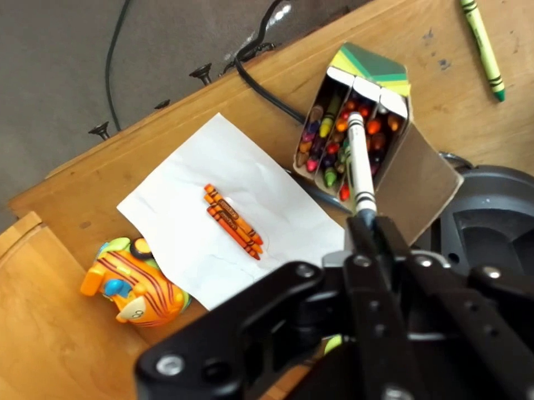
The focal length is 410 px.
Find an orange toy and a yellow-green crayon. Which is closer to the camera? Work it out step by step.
Orange toy: at (150, 300), depth ~ 47.1 cm
Yellow-green crayon: at (328, 120), depth ~ 27.8 cm
Comparison: 27.8 < 47.1
Answer: yellow-green crayon
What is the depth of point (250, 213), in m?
0.44
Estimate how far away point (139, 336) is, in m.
0.60
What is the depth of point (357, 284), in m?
0.11
